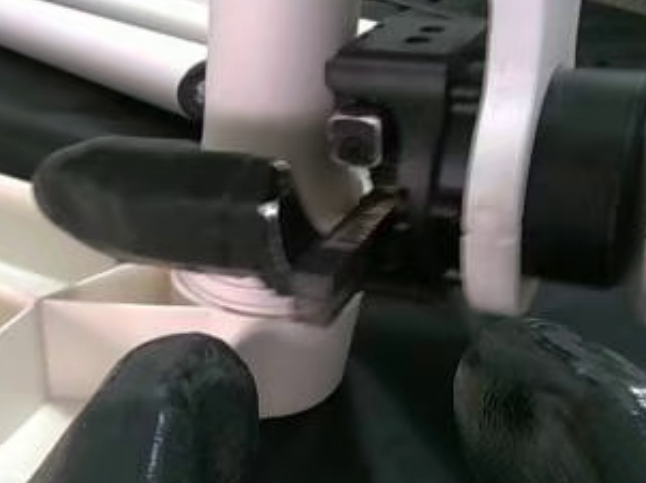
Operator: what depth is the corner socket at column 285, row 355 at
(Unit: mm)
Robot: 234 mm
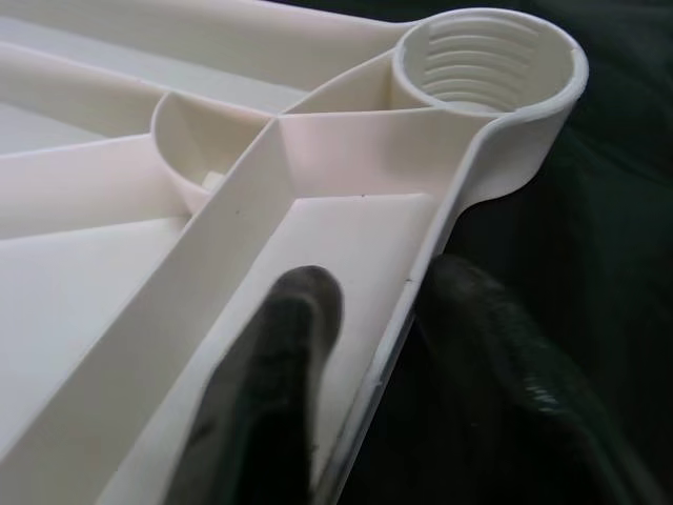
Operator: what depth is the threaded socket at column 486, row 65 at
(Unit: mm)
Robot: 149 mm
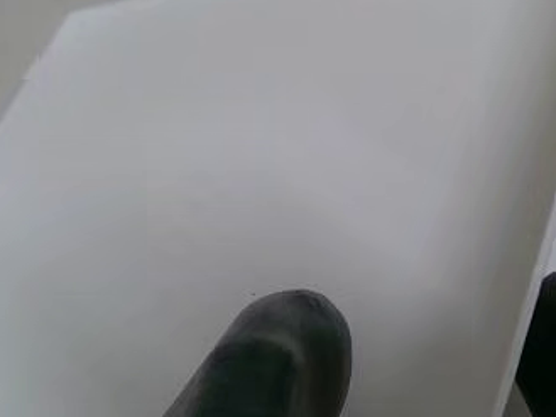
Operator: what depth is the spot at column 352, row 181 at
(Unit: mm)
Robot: 143 mm
